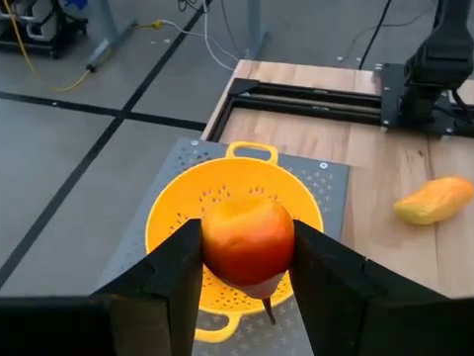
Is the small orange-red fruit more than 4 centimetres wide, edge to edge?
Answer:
No
